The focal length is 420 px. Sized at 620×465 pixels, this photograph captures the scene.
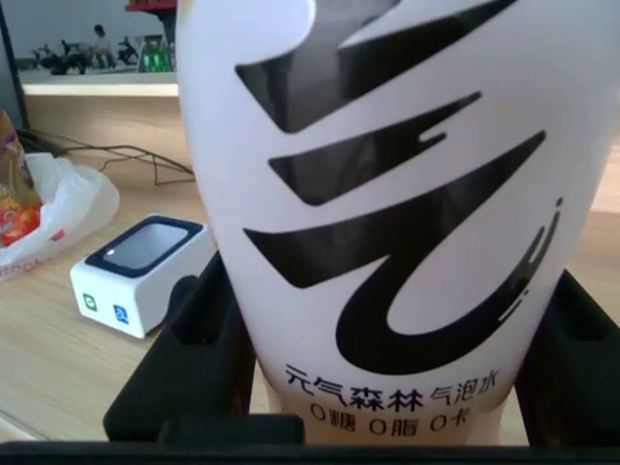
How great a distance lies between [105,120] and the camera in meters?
0.924

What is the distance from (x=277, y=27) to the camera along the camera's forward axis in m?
0.049

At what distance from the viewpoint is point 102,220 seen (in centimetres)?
63.9

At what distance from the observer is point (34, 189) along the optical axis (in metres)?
0.613

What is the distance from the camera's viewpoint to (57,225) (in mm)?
548

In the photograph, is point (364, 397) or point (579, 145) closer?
point (579, 145)

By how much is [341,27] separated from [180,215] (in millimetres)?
641

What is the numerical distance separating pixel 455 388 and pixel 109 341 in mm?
404

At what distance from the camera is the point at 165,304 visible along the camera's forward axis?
1.346 feet

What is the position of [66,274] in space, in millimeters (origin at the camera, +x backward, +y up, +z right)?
(-533, -51, -290)

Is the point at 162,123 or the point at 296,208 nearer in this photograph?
the point at 296,208

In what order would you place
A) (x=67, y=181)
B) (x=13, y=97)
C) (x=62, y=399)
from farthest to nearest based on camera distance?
1. (x=13, y=97)
2. (x=67, y=181)
3. (x=62, y=399)

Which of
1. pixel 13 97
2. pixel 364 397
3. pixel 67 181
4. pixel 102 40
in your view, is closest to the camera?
pixel 364 397

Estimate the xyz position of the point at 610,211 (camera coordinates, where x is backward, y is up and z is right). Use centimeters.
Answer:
(-49.3, 2.6, 37.3)

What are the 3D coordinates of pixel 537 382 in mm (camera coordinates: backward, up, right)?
(-82, -31, 46)

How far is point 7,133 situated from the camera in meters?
0.573

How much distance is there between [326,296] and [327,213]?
0.015m

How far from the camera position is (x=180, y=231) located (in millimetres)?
448

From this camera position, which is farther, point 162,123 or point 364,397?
point 162,123

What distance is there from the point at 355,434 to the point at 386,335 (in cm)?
2.7

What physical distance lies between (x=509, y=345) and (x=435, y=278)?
2.5cm

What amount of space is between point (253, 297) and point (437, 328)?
32 mm

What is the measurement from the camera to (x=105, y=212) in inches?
25.27
